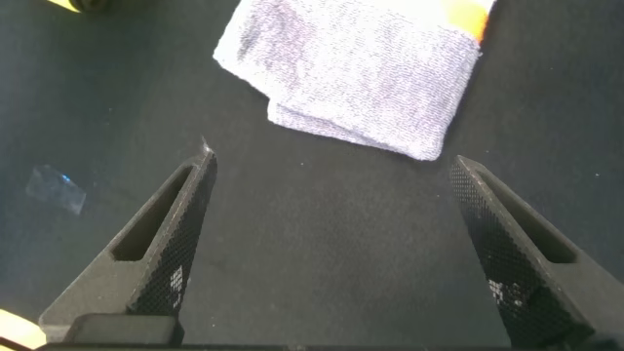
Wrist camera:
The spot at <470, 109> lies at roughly 257 millimetres from the camera.
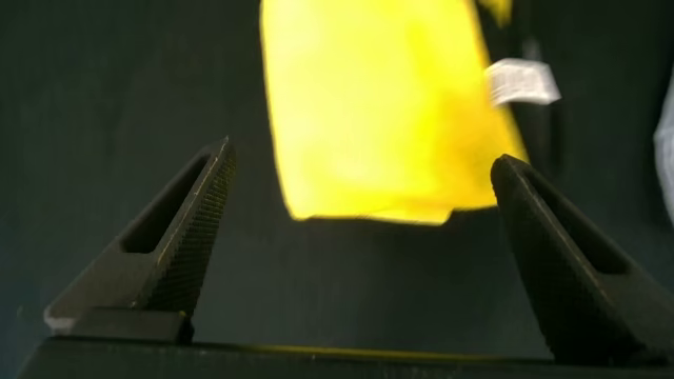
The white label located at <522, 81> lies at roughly 221 millimetres from the camera.
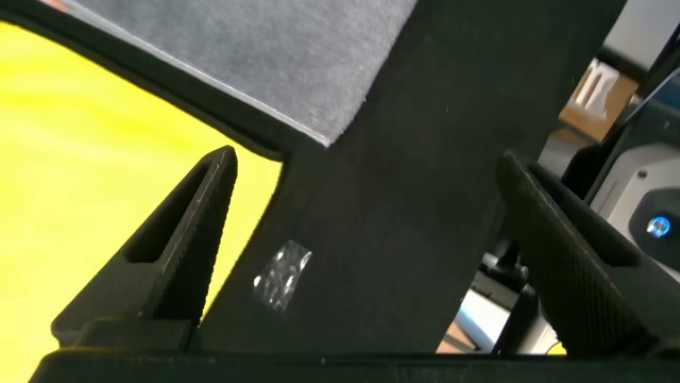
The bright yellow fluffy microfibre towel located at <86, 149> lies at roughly 279 millimetres from the camera.
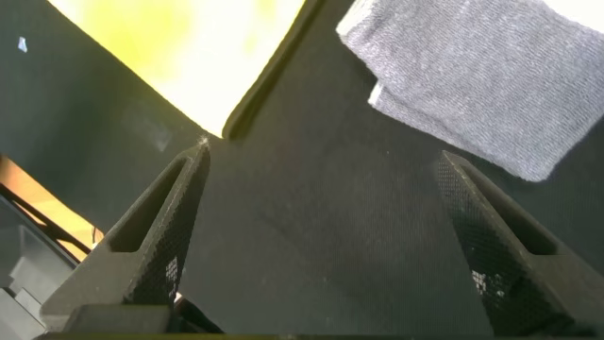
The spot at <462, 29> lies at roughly 201 millimetres from the camera.
